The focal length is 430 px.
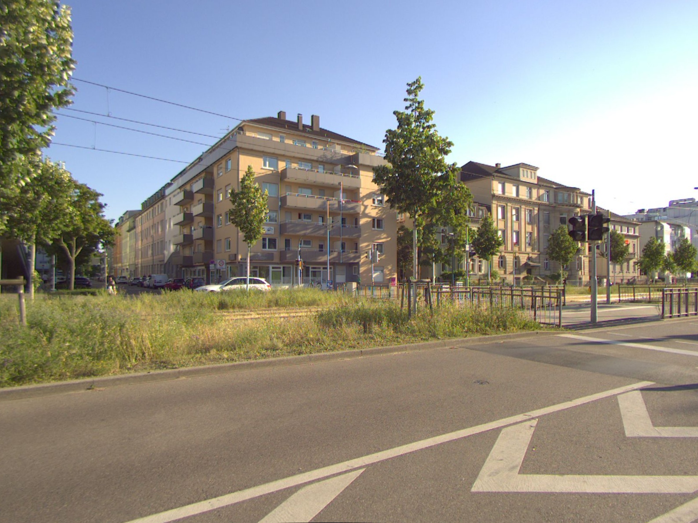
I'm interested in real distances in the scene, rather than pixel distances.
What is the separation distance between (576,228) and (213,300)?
13691 mm

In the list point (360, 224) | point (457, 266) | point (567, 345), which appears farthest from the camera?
point (457, 266)

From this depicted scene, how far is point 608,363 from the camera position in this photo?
23.6 ft

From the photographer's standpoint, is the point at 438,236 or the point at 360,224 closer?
the point at 360,224

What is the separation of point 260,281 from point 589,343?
2056 cm

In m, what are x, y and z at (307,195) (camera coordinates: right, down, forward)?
(-4.43, -6.82, 45.74)

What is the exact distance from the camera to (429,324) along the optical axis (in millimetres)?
10109

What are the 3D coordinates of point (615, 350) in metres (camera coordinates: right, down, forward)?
(4.89, 1.57, 8.07)

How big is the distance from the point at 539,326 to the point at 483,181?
195 ft

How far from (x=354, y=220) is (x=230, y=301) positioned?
38177mm

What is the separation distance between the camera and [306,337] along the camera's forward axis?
7828 millimetres

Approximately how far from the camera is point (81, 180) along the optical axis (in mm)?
37581

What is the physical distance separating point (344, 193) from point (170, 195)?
3218cm

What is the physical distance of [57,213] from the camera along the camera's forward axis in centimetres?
1675

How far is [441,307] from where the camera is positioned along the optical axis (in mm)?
11512

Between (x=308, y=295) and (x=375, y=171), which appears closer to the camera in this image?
(x=375, y=171)

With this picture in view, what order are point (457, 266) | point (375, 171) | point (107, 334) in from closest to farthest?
point (107, 334) < point (375, 171) < point (457, 266)

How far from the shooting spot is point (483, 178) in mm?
66798

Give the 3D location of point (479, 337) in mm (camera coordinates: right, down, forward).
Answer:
(2716, 1518, 9066)

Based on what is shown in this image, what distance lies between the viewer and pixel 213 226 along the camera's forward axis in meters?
49.0

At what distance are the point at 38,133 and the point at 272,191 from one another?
39314 mm

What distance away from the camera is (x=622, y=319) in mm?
12857

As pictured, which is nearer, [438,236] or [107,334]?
[107,334]
